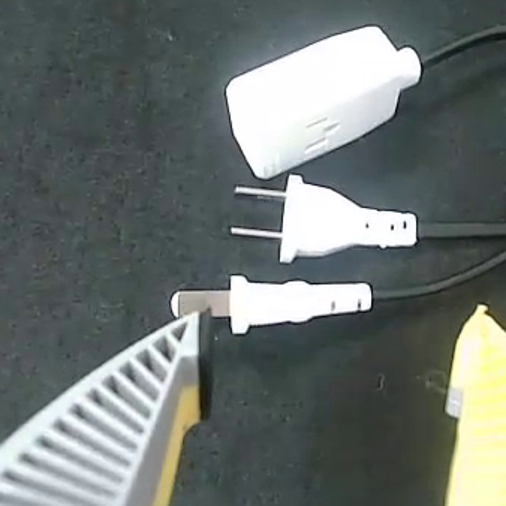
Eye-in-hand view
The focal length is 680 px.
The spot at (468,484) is 9.2 cm above the table.
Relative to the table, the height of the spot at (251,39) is 0.0 cm.
